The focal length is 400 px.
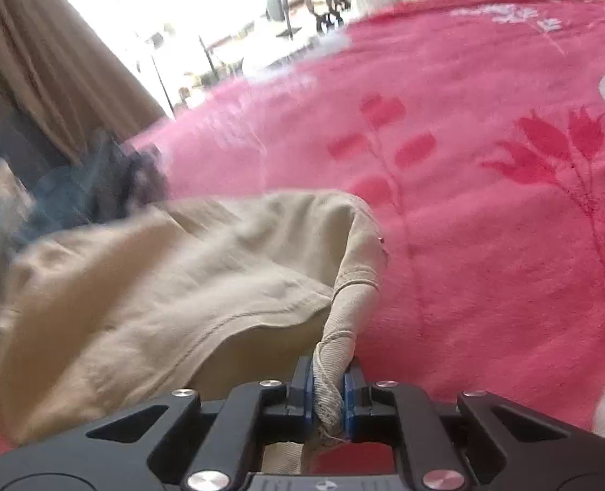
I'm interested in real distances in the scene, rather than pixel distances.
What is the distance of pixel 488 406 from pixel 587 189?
0.261 metres

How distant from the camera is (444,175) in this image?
0.332 metres

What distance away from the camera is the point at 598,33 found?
1.162ft

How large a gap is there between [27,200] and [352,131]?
538mm

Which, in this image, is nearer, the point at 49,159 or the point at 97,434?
the point at 97,434

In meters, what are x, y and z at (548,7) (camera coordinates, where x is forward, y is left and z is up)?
(0.429, -0.345, 0.353)

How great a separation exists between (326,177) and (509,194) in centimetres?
18.6

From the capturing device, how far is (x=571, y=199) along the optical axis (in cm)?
25.4

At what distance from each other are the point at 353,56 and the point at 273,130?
0.568ft

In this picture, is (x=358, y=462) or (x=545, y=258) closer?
(x=358, y=462)

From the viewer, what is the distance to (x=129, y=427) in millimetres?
69

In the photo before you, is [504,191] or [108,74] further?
[108,74]

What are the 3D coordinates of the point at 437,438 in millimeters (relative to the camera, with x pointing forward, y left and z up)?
(67, -25, -36)

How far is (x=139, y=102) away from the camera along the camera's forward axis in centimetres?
147.9

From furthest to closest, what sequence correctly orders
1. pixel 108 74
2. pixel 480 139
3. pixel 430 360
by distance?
1. pixel 108 74
2. pixel 480 139
3. pixel 430 360

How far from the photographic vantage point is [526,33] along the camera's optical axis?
1.360 ft

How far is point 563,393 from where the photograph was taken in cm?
18.2

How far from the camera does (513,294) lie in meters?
0.236

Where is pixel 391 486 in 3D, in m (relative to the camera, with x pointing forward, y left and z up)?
(0.054, -0.013, -0.037)

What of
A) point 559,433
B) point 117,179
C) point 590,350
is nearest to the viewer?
point 559,433

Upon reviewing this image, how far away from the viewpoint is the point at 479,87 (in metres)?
0.389

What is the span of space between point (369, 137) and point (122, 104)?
1.395 metres

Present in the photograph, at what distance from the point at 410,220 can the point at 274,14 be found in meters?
2.011
